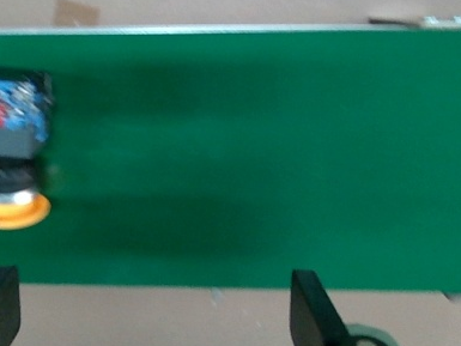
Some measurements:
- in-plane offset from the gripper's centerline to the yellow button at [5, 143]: left: 8cm, up: 4cm
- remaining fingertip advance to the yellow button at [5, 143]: 8cm
